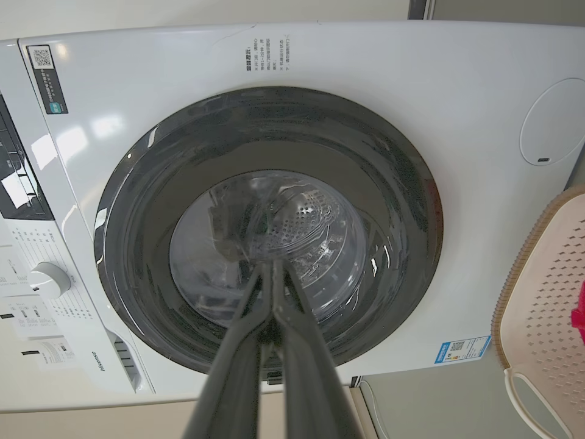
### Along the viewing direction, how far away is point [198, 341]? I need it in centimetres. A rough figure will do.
52 centimetres.

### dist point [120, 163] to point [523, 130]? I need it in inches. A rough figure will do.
22 inches.

